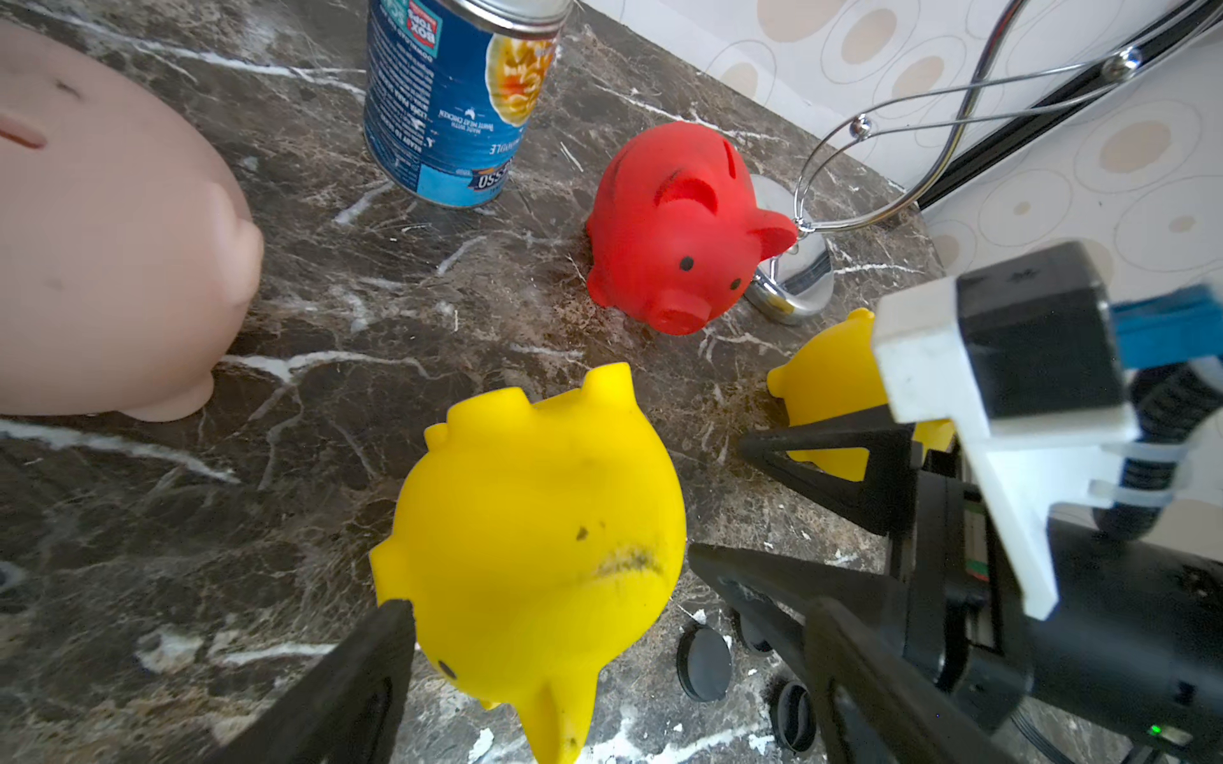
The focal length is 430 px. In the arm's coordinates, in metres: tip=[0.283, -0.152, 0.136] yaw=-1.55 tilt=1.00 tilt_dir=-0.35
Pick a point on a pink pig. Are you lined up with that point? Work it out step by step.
Pink pig: at (100, 232)
Where the gripper would land, going straight down: (548, 616)
Error right in the image ≈ -0.121 m
Error up in the image ≈ 0.081 m
Image right, in the arm's axes = (cos(yaw), sin(yaw)) = (cos(-1.55), sin(-1.55)) = (0.021, -1.000)
Image up, in the arm's axes = (-sin(yaw), cos(yaw)) = (1.000, 0.021)
Move = error right · image right + error up · image up = -0.121 · (0.021, -1.000) + 0.081 · (1.000, 0.021) = (0.078, 0.123) m
Target = tip + move = (0.283, -0.152) + (0.078, 0.123) = (0.361, -0.029) m
Distance to move = √(0.078² + 0.123²) = 0.146 m
Lined up (within 0.02 m)? 0.146 ≥ 0.02, so no
